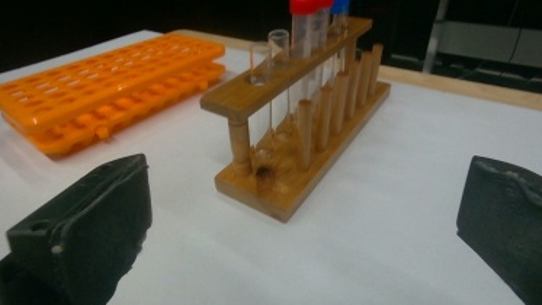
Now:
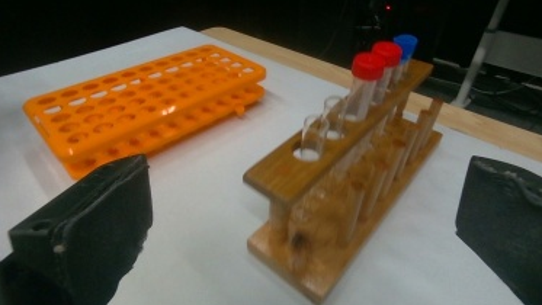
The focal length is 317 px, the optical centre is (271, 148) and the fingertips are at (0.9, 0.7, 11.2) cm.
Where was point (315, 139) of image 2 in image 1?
[263, 70]
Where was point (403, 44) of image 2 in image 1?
out of view
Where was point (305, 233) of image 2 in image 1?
[268, 165]
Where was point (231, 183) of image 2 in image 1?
[199, 143]
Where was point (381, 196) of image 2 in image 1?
[335, 131]
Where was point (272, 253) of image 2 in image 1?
[237, 183]
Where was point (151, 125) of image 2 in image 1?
[113, 98]
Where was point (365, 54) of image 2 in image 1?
out of view
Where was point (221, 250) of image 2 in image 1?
[191, 192]
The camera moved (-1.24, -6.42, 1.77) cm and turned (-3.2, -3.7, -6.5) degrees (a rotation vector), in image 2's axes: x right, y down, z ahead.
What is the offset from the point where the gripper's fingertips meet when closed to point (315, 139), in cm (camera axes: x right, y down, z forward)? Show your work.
Match in image 1: (263, 70)
Lens distortion: small
Corrected for the turn = (263, 70) rotated by (3.2, 3.7, 6.5) degrees = (294, 52)
Shift in y = 52 - 139 = -87 px
Pixels from centre = 52 - 148 = -96 px
Depth = (focal length * move down - pixels from centre * move ahead) / shift = (317 * (-6.42) - (-96) * 1.77) / (-87) = (-2035.14 - (-169.92)) / (-87) = -1865.22 / (-87) = 21.4 cm
Right of the camera = (x - centre x) * depth / focal length = (315 - 271) * 21.4 / 317 = 3.0 cm
Down from the camera = (y - centre y) * depth / focal length = (139 - 148) * 21.4 / 317 = -0.6 cm
Offset = (right, down, depth) - fingertips = (3.0, -0.6, 21.4) - (0.9, 0.7, 11.2) = (2.1, -1.3, 10.2) cm
Would the fingertips close on that exact spot? no
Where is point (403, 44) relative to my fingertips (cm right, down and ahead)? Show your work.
Match in image 1: out of view, so can't triangulate
Depth by eye ~ 25.9 cm
Right of the camera ~ 10.9 cm
Down from the camera ~ -8.6 cm
Offset = (right, down, depth) - fingertips = (10.9, -8.6, 25.9) - (0.9, 0.7, 11.2) = (10.0, -9.3, 14.7) cm
Would the fingertips close on that exact spot? no
